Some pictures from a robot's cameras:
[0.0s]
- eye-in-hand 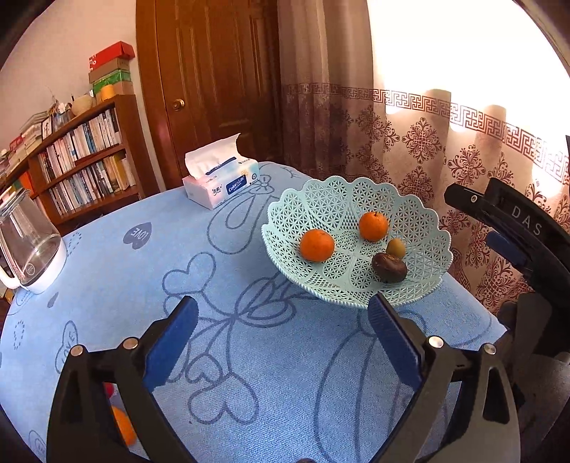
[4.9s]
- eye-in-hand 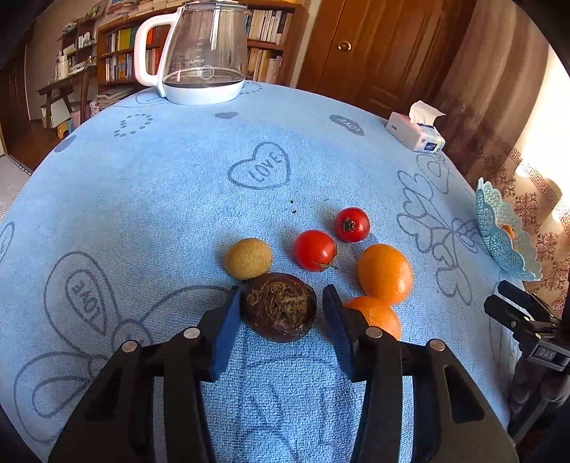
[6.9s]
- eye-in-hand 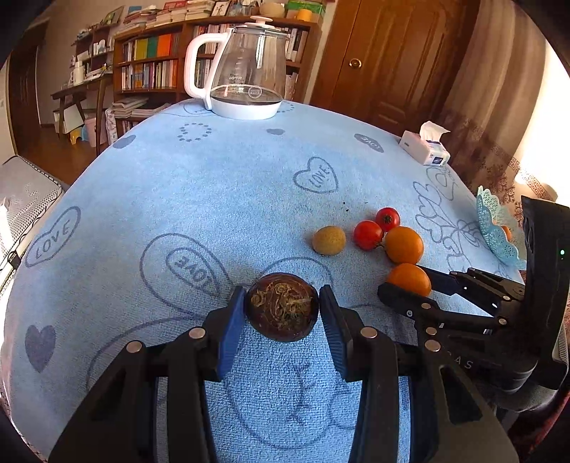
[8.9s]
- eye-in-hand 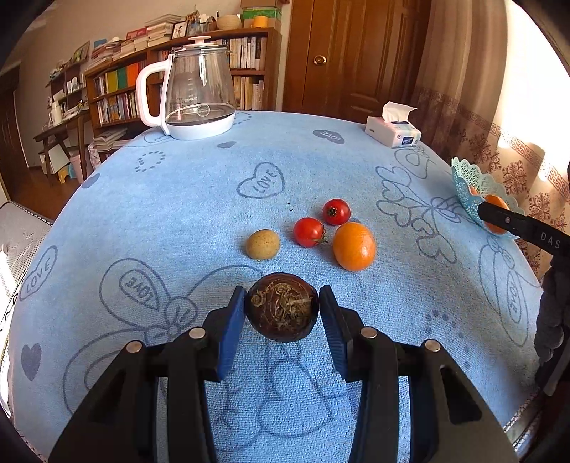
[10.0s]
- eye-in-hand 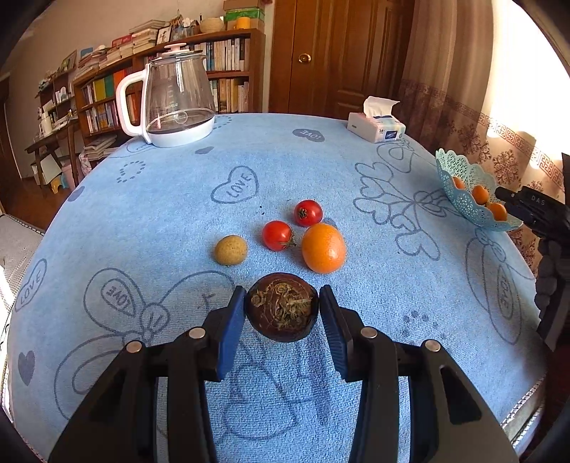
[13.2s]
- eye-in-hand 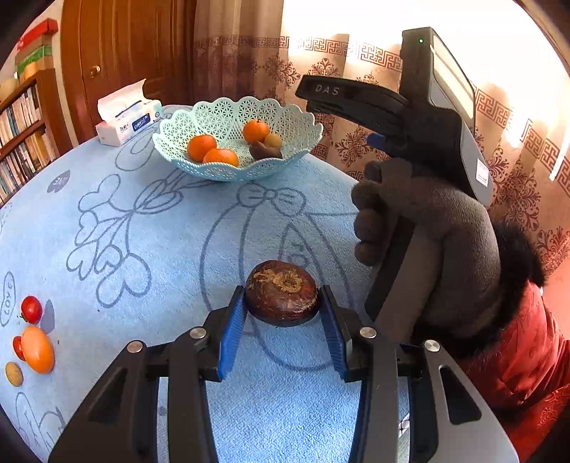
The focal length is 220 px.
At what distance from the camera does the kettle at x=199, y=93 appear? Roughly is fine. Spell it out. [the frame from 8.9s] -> Three hundred twenty-four millimetres
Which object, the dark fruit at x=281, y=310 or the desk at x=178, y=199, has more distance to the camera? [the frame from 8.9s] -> The desk
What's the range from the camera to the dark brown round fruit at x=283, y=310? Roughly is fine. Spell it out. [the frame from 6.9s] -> One hundred six millimetres
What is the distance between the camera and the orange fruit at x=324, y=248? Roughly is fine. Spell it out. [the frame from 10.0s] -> One hundred seventy-two millimetres
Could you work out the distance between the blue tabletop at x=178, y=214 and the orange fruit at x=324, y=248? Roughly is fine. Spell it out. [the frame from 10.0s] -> One hundred sixty-four millimetres
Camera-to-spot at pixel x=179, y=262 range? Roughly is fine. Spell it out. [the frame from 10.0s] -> One hundred eighty-three millimetres
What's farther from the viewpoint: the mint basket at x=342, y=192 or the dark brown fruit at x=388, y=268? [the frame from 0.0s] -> The mint basket
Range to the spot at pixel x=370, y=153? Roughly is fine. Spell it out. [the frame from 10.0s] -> Three hundred seventy-nine millimetres
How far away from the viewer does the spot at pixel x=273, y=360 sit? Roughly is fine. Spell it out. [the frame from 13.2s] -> One hundred thirty millimetres
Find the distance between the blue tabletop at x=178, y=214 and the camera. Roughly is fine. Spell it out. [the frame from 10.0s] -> Two hundred twenty-seven millimetres
